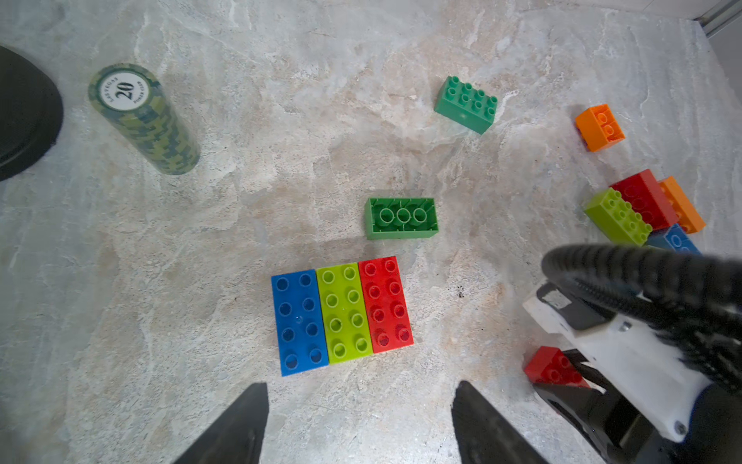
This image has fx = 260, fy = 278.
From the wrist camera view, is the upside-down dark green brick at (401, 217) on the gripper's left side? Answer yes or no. no
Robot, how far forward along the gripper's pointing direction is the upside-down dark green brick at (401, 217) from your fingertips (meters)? 0.159 meters
